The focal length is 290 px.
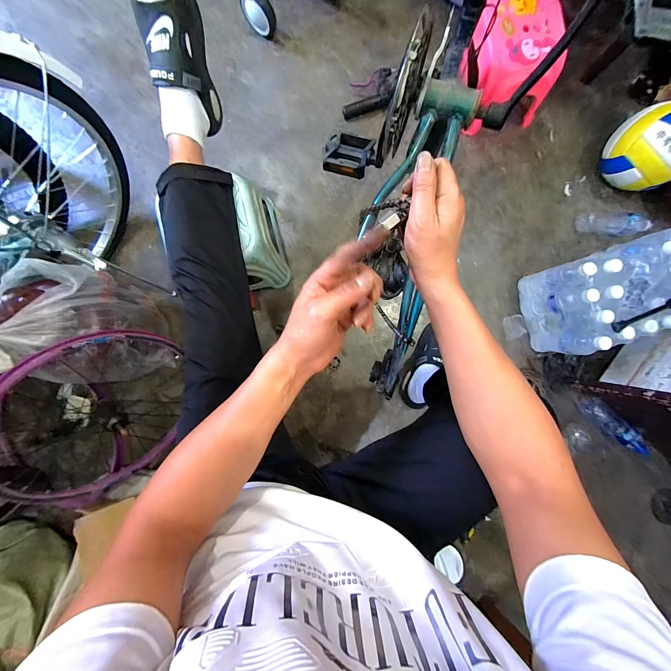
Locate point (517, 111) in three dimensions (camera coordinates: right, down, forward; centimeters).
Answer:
(55.6, -68.6, 87.4)

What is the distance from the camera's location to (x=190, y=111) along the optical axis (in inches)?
22.62

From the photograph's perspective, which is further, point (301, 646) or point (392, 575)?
point (392, 575)

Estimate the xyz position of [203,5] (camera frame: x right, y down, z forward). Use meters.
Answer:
(-0.412, -1.028, 0.890)

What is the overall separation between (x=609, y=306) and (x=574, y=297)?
0.079 meters

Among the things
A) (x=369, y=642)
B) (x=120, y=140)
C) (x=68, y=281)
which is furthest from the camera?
(x=120, y=140)

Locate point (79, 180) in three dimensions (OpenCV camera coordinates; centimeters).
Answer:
(-76.0, -45.9, 84.8)

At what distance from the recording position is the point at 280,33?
87.3 cm

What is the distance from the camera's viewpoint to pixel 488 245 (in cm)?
89.1

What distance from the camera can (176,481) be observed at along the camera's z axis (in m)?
0.293

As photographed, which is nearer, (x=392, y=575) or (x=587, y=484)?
(x=392, y=575)

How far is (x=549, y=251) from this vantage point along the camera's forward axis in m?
0.895

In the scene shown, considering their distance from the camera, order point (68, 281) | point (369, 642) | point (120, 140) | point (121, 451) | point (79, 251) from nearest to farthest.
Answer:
point (369, 642) → point (68, 281) → point (79, 251) → point (121, 451) → point (120, 140)

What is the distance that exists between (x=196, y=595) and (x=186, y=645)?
0.363 feet

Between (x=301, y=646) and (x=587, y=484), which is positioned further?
(x=587, y=484)

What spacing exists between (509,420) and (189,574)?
0.383 meters

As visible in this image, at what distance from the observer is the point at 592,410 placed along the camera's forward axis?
0.886 meters

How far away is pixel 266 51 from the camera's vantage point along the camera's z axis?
882mm

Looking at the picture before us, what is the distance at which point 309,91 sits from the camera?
880 mm

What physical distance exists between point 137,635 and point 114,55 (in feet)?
4.394

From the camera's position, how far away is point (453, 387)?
0.344 m

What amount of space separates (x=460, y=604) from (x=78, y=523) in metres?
0.894

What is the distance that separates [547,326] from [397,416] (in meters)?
0.500
